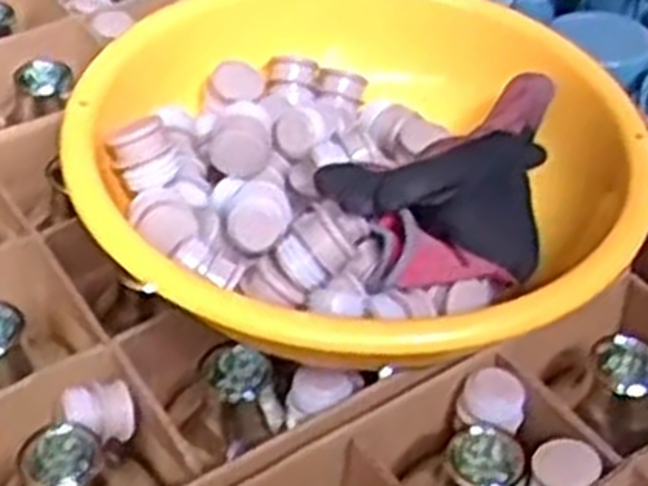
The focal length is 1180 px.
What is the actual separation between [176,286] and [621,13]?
1.691 feet

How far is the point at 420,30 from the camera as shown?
0.90 meters

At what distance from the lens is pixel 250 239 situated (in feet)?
2.39

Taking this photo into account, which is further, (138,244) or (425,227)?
(425,227)

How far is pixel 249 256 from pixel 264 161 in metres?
0.08

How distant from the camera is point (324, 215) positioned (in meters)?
0.69

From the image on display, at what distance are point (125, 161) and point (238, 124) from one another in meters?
0.08

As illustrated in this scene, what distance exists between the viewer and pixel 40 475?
682 mm

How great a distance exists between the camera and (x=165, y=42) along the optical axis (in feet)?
3.08

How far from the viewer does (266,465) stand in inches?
27.42

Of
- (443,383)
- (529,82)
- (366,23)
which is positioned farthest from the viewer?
(366,23)

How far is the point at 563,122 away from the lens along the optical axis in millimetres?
828

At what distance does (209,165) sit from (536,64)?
25.2 centimetres

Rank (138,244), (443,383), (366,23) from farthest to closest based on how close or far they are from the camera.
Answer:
(366,23), (443,383), (138,244)

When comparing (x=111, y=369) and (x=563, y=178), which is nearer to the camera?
(x=111, y=369)

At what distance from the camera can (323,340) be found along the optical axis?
0.63 metres

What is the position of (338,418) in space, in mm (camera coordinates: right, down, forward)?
(9, 106, 721)

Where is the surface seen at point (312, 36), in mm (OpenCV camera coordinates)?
(-9, -165, 932)

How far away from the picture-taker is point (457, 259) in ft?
2.37

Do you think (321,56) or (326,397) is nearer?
(326,397)

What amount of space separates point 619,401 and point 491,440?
87 mm

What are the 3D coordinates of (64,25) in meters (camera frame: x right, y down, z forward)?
(-0.222, -0.186, 1.005)

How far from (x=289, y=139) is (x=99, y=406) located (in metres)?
0.22
